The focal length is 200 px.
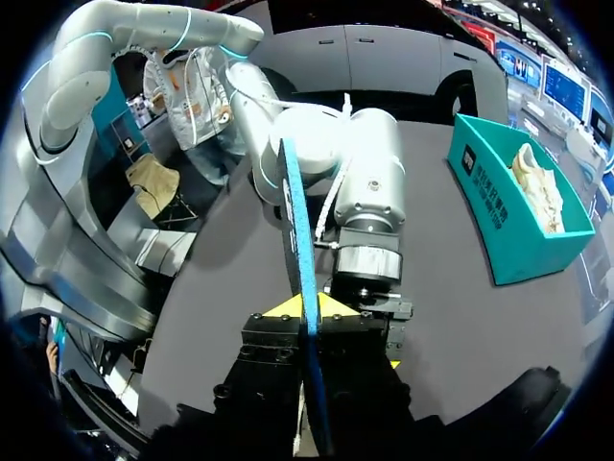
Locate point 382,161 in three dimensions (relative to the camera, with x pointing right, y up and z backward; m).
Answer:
(0.092, 0.076, -0.244)

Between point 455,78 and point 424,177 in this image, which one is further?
point 455,78

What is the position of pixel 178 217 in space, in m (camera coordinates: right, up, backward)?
(-1.247, 0.033, -1.634)

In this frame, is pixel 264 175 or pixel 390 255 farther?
pixel 264 175

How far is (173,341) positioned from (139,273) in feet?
1.633

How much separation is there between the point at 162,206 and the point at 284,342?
1833 millimetres

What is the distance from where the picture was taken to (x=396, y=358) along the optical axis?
177 millimetres

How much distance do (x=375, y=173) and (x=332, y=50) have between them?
2225 mm

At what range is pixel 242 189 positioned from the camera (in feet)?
1.658

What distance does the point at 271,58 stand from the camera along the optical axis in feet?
5.687

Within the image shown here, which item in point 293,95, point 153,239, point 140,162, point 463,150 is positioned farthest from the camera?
point 293,95

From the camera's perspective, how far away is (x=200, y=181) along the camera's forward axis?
2073mm

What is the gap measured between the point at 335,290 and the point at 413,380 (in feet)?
0.602

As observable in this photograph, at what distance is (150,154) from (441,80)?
3.225 metres

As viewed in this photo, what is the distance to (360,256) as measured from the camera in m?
0.169

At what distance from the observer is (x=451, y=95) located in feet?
5.374

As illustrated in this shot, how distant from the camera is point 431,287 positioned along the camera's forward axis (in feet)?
0.878

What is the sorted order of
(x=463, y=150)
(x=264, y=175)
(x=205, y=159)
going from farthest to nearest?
(x=205, y=159), (x=463, y=150), (x=264, y=175)

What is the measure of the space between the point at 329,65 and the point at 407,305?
2.380 meters

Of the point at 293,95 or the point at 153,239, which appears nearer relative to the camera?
the point at 153,239

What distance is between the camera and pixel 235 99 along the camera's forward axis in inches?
12.98

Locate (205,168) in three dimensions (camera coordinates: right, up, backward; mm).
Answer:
(-671, 335, -1146)

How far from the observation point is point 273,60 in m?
1.755
